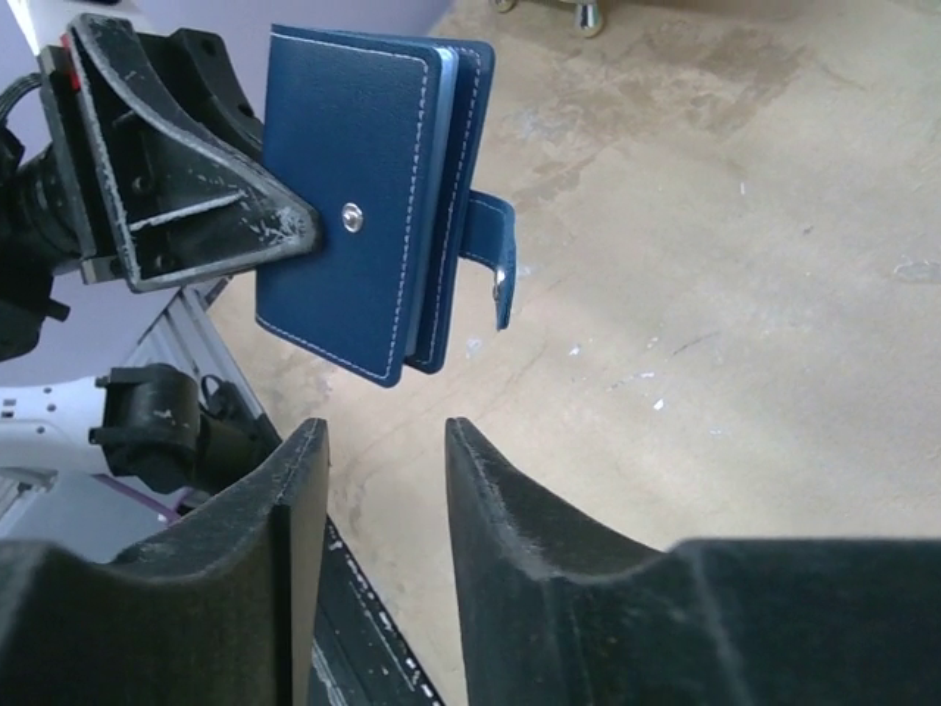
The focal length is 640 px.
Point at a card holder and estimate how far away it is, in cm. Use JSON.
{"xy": [378, 99], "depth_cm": 18.1}
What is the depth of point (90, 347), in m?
0.773
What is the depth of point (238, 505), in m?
0.093
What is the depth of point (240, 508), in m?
0.091
